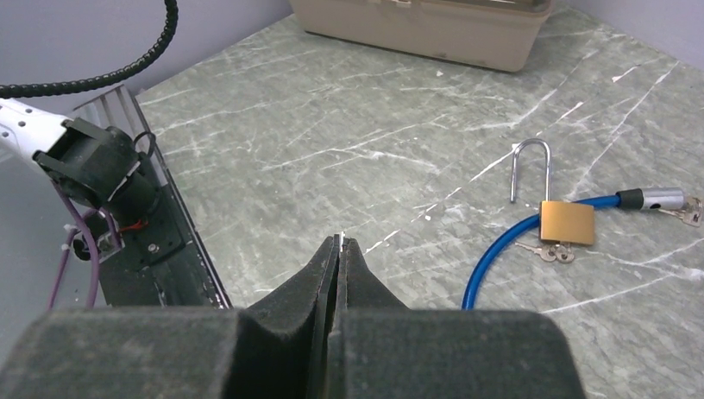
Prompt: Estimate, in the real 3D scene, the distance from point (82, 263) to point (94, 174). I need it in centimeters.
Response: 16.8 centimeters

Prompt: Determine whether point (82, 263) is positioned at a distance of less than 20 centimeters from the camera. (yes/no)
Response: no

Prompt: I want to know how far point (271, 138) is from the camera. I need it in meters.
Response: 0.574 meters

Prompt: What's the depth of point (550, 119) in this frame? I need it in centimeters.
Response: 51.7 centimeters

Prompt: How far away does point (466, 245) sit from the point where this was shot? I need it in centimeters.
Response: 44.1 centimeters

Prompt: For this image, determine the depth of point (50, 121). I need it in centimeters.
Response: 41.1 centimeters

